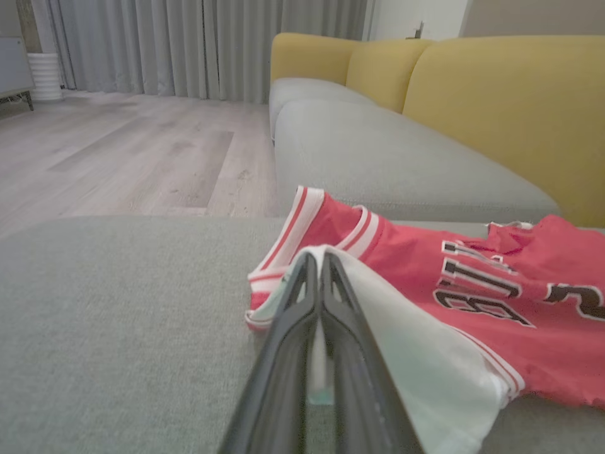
the spot at pixel x=180, y=202 depth value: 120 centimeters.
depth to the spot at pixel x=510, y=341: 18 centimeters.
greater camera distance (the spot at pixel x=578, y=73, the spot at pixel x=285, y=256): The spot at pixel x=578, y=73.
farther-by the spot at pixel x=301, y=83 vs the spot at pixel x=595, y=309: 180 centimeters.
distance the spot at pixel x=510, y=341 to the spot at pixel x=578, y=73: 79 centimeters.
the spot at pixel x=178, y=32 camera depth: 304 centimeters.
measured distance the spot at pixel x=180, y=202 to the spot at pixel x=595, y=309: 122 centimeters.
the spot at pixel x=178, y=32 to the spot at pixel x=301, y=83 straight line: 183 centimeters.
